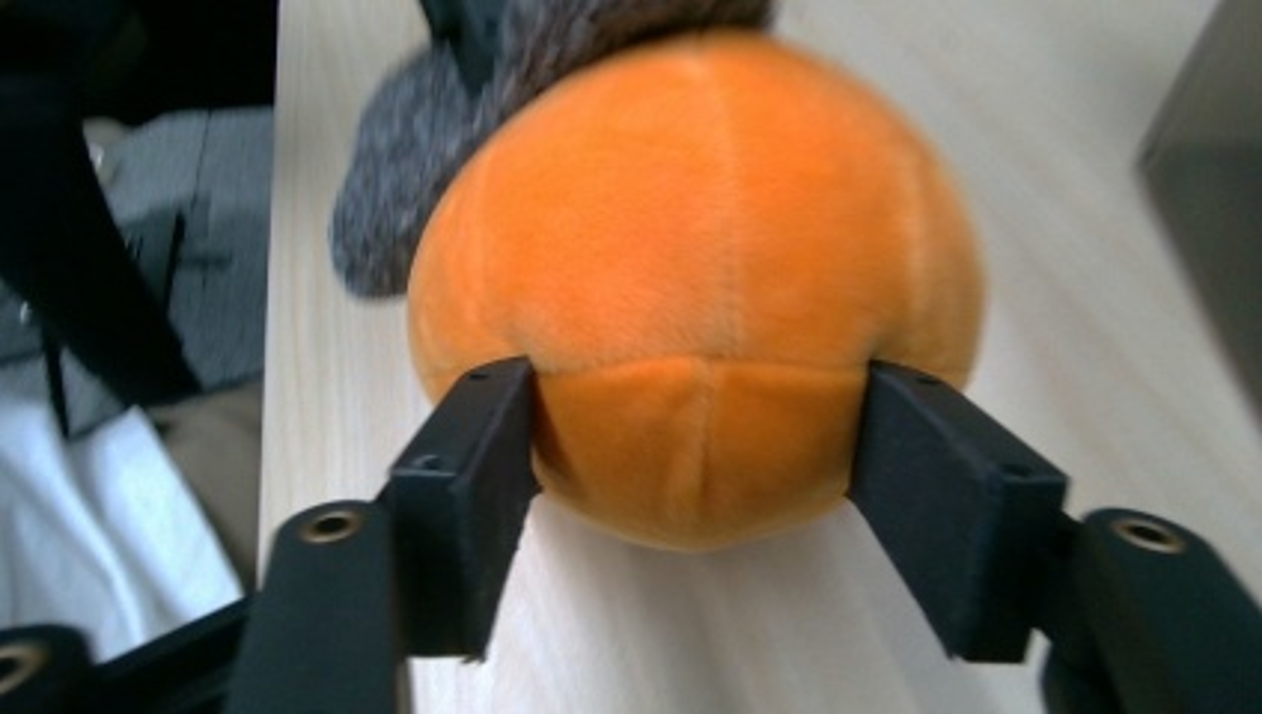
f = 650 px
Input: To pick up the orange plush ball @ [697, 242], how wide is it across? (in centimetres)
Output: roughly 7.5 cm
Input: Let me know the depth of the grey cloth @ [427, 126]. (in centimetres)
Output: roughly 15.6 cm
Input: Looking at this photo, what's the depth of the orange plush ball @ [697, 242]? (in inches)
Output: roughly 3.6 in
